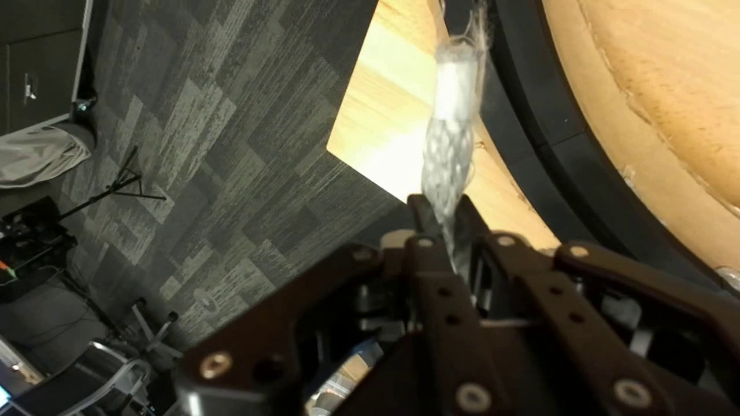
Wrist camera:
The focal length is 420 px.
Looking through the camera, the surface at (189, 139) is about 2.1 m away.
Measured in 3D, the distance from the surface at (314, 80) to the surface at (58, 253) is 3.1 m.
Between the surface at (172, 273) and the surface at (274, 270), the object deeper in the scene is the surface at (172, 273).
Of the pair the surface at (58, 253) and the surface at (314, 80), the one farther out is the surface at (58, 253).
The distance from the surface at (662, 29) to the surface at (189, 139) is 2.1 m.
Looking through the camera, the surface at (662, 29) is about 0.3 m away.
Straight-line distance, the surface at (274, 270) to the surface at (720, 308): 2.3 m.
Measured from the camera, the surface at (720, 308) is 0.1 m away.
